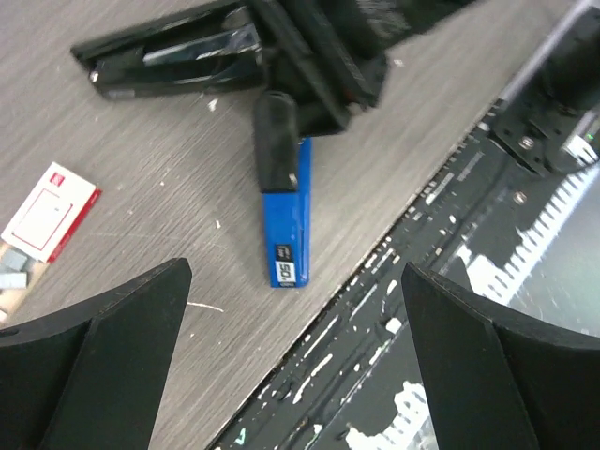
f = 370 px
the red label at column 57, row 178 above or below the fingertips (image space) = above
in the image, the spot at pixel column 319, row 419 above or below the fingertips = below
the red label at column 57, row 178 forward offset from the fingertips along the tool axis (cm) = 12.7
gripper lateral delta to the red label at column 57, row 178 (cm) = 18.8 to the left
